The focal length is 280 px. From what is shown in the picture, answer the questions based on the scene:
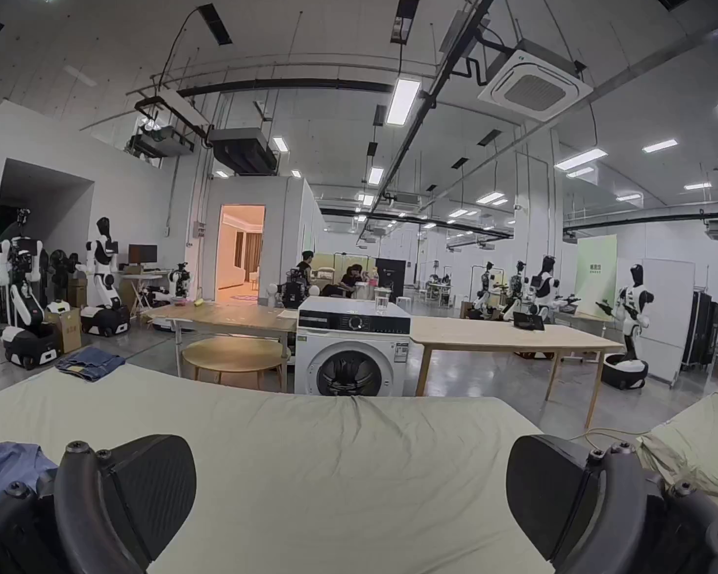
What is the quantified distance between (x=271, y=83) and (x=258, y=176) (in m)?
3.09

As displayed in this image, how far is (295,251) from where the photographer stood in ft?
20.45

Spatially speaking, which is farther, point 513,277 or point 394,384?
point 513,277

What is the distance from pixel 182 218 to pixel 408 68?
5.27 metres

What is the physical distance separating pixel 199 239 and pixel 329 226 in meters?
3.66

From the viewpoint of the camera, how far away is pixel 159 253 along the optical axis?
200.89 inches

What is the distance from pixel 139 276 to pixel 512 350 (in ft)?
16.14

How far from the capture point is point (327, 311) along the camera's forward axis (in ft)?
4.51

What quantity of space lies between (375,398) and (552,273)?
13.092 ft

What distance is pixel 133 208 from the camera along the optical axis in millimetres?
4199

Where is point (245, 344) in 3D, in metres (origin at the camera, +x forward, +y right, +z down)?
(1.977, -0.862, 0.429)

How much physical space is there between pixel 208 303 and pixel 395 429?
163.3cm

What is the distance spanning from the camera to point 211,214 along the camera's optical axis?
593.2 cm

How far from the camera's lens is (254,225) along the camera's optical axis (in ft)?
21.87

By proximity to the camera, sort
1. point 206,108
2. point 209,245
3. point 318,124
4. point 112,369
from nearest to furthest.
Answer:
point 112,369
point 206,108
point 209,245
point 318,124

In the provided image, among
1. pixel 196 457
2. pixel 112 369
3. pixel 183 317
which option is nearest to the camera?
pixel 196 457

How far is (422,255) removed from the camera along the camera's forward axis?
7860mm

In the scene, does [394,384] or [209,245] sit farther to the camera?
[209,245]

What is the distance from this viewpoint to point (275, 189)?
19.933ft

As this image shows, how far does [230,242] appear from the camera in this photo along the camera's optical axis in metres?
6.65

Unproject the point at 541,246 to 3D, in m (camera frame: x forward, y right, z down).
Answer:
(5.611, 4.275, -1.004)

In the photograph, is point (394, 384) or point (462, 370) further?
point (462, 370)

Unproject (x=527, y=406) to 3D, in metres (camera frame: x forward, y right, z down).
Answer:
(2.098, 1.557, 1.071)
